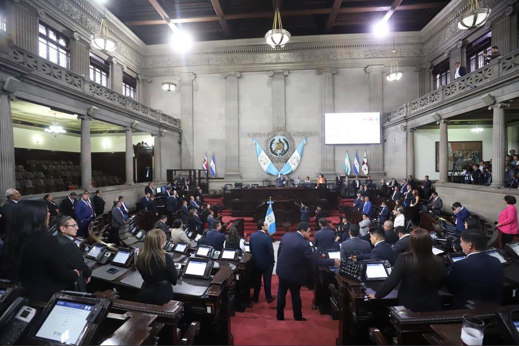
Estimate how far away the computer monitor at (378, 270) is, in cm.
335.0
